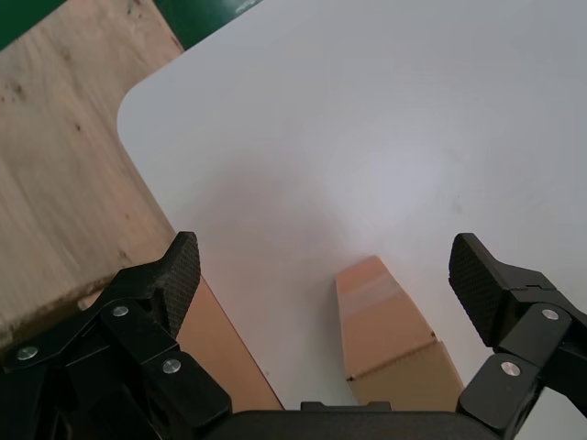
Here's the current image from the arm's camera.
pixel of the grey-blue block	not in view
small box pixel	(389,338)
